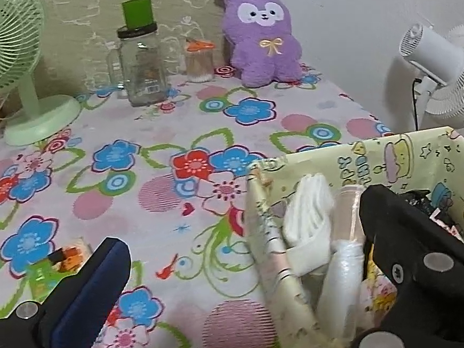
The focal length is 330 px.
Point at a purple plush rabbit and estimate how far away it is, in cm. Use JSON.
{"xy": [261, 41], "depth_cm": 57.5}
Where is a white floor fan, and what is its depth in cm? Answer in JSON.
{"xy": [453, 73], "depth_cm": 67.4}
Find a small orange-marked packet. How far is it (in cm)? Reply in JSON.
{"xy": [64, 260], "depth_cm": 24.1}
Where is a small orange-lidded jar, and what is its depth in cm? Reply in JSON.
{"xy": [200, 59], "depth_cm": 60.5}
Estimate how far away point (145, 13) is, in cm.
48.5
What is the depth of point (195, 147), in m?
0.436
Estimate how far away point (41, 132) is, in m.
0.475
